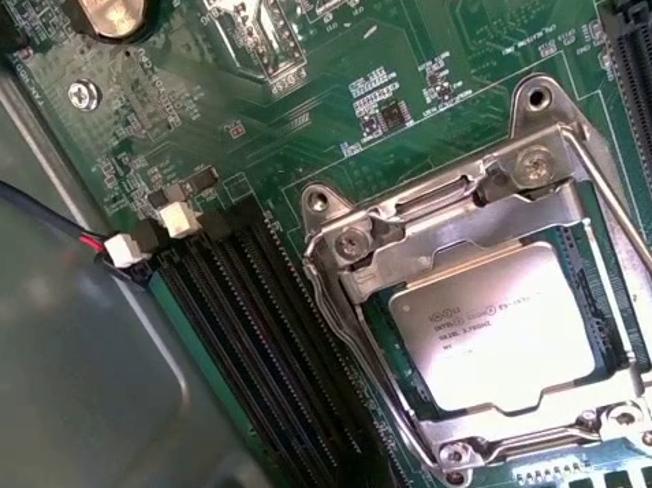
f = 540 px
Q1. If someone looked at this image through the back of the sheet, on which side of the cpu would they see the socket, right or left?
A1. right

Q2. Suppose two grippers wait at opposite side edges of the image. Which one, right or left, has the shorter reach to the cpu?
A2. right

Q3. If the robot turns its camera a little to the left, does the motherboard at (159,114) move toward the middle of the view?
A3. yes

